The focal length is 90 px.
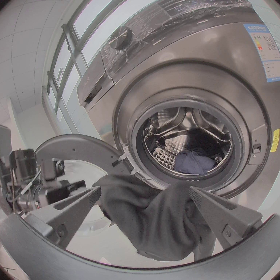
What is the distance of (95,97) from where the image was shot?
281 millimetres

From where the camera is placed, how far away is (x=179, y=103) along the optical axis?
17.1 cm

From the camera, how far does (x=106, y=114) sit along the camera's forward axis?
0.29 metres

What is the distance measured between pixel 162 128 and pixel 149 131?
0.313 feet

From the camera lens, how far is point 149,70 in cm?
16.2

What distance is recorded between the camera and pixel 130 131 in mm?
289

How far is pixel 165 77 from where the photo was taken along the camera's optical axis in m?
0.16

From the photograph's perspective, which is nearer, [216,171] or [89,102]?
[216,171]

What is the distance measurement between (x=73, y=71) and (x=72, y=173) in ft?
6.65

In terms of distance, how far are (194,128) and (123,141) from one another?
0.37 meters

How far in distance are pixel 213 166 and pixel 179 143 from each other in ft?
0.88

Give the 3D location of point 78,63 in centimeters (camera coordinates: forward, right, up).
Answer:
(103.7, -95.2, 116.2)

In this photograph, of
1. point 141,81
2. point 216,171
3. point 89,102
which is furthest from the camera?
point 89,102

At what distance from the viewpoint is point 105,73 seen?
0.672ft

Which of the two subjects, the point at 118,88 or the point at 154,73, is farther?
the point at 118,88

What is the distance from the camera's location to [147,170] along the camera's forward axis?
347mm

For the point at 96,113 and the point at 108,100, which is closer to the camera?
the point at 108,100

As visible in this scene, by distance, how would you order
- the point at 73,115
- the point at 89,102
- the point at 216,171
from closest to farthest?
the point at 216,171 < the point at 89,102 < the point at 73,115

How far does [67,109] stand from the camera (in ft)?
6.98

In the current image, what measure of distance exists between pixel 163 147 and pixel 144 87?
0.48m

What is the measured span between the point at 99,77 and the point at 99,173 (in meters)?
0.30

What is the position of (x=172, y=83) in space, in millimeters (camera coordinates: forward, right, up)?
(164, 64, 112)

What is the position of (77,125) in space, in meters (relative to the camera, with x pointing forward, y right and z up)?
(2.146, -1.582, 0.360)
